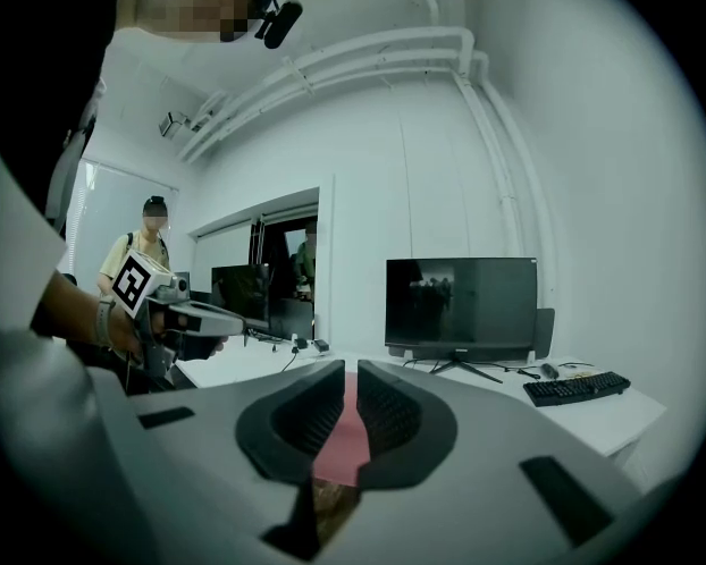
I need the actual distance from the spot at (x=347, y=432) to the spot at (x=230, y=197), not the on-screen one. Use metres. about 2.065 metres
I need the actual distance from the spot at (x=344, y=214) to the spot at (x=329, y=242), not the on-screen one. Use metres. about 0.194 metres
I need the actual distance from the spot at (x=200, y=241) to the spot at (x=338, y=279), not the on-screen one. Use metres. about 2.253 metres
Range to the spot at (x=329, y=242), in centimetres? about 101.9 centimetres
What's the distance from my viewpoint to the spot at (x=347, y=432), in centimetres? about 34.4 centimetres
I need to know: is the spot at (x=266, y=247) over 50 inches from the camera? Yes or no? yes
